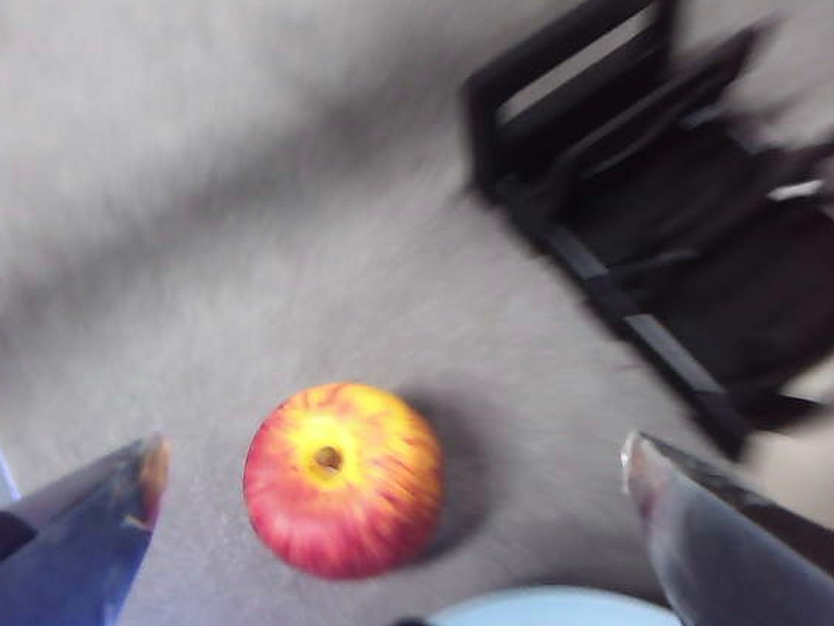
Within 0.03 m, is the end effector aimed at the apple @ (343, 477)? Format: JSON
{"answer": false}
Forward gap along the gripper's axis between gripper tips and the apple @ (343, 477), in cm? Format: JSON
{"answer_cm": 7.2}
